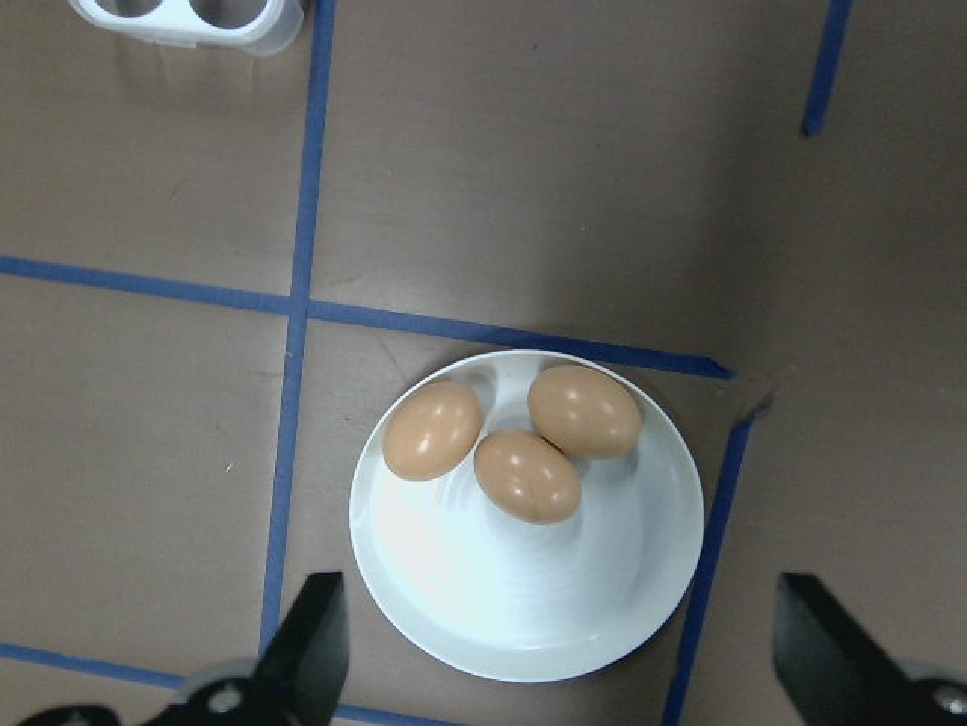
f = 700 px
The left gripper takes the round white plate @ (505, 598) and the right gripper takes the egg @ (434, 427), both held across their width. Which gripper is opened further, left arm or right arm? left arm
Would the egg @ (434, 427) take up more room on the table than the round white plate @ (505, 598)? no
